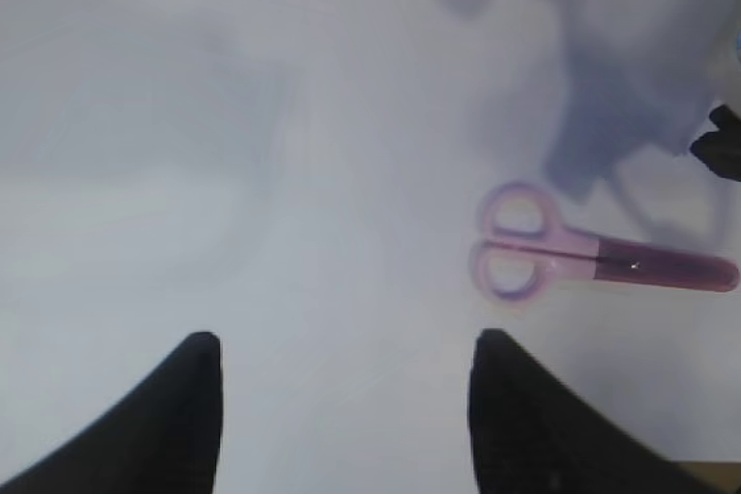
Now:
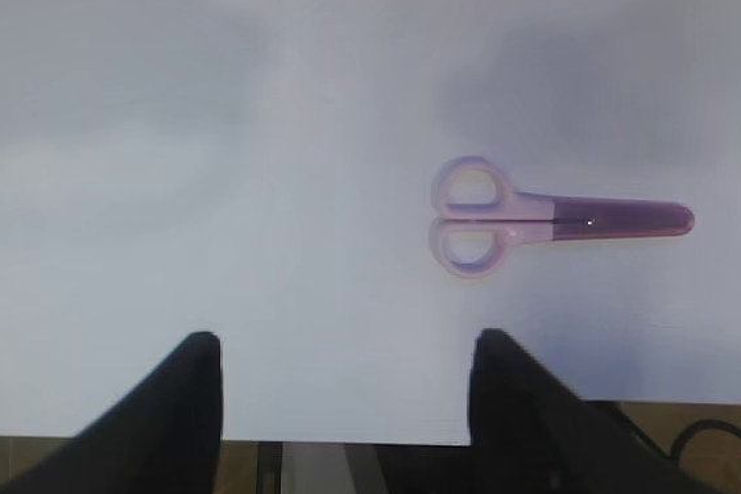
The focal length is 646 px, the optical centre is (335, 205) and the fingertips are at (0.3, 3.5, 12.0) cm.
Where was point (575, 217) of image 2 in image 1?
[620, 258]
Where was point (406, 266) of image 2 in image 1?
[446, 295]
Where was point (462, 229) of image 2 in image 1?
[503, 255]
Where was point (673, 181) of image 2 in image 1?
[720, 237]
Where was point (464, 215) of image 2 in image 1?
[508, 240]
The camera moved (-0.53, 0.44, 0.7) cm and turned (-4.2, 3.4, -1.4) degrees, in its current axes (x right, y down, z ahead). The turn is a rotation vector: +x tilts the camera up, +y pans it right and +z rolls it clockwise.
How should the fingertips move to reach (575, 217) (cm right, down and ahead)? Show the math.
Match in image 1: (620, 258)
Lens distortion: too large to triangulate
Depth ≈ 30.1 cm
Right of the camera = (x - centre x) × depth / focal length = (575 - 335) × 30.1 / 646 = 11.2 cm
Down from the camera = (y - centre y) × depth / focal length = (217 - 205) × 30.1 / 646 = 0.6 cm
From the fingertips = (right, down, depth) - fingertips = (11.2, 0.6, 30.1) - (0.3, 3.5, 12.0) = (10.9, -2.9, 18.1) cm
If I closed now, would that point be between the fingertips? no
